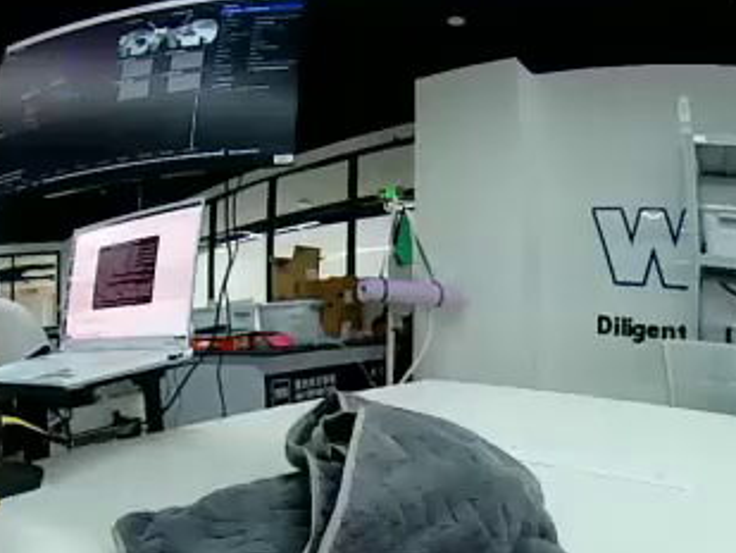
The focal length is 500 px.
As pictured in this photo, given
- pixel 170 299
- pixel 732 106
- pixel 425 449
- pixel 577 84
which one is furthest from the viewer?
pixel 577 84

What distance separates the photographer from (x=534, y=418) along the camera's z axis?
0.772m

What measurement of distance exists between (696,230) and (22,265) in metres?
5.997

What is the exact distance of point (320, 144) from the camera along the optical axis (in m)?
4.390

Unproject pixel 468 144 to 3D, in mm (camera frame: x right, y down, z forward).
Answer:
(600, -861, 3071)

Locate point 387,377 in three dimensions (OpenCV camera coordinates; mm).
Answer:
(107, 572, 2792)

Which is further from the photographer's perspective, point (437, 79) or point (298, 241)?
point (298, 241)

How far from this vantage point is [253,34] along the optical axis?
76.4cm

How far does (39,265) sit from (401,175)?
13.029ft

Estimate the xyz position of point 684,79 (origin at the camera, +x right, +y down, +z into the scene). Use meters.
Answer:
(1.731, -1.298, 2.358)

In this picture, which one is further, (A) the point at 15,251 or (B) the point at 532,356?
(A) the point at 15,251

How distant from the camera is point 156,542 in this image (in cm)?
29.8

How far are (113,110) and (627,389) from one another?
8.321 feet

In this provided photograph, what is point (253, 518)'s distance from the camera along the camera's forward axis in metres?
0.327

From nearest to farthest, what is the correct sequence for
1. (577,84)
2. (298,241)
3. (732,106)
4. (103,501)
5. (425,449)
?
(425,449) → (103,501) → (732,106) → (577,84) → (298,241)

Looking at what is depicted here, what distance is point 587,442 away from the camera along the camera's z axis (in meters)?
0.622

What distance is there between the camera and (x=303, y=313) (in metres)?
2.888

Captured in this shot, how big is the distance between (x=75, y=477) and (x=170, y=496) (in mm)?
165

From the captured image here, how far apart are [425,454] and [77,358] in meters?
0.624

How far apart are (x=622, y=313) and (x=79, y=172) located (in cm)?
249.0

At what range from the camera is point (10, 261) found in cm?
474.3

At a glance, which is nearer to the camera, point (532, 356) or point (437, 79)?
point (532, 356)

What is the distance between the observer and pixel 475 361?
286.7cm
